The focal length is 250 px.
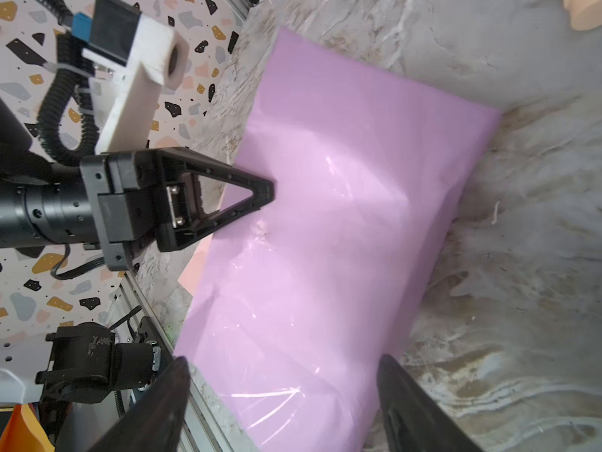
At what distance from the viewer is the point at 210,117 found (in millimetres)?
593

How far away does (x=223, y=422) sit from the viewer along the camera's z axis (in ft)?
0.98

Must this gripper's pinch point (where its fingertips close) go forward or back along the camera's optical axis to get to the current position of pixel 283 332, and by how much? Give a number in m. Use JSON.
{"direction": "forward", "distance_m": 0.083}

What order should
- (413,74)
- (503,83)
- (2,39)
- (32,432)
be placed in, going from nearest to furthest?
(503,83) < (413,74) < (2,39) < (32,432)

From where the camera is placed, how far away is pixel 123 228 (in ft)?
0.46

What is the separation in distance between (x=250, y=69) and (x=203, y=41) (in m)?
0.22

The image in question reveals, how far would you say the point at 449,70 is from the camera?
0.26 m

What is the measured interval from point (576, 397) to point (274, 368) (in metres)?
0.18

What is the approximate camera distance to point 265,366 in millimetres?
180

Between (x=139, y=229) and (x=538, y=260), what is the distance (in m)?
0.26

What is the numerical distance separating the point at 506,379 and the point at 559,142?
0.526ft

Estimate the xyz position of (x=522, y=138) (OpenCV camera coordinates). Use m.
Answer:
(0.172, -0.065, 0.211)

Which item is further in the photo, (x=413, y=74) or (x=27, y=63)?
(x=27, y=63)

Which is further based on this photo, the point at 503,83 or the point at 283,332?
the point at 503,83

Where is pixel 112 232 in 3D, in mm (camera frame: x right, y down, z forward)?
(-109, 3, 139)

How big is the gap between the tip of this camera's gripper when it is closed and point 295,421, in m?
0.10

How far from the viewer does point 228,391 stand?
0.19 metres

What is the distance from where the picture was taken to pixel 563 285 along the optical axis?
0.568 feet

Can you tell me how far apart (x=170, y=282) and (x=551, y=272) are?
52.0 centimetres

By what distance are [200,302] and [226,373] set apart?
0.05 m

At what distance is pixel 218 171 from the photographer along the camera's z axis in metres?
0.17

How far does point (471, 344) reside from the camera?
0.19m

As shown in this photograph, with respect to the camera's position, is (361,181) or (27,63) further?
(27,63)

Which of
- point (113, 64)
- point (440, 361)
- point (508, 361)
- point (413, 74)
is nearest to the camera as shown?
point (113, 64)

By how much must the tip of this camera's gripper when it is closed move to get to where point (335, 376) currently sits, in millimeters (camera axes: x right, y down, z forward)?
(29, 40, 69)

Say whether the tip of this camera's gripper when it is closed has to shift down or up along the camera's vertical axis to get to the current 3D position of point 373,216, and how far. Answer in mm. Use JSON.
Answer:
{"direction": "up", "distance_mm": 55}

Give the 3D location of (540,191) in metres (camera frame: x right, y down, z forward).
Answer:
(0.171, -0.023, 0.194)
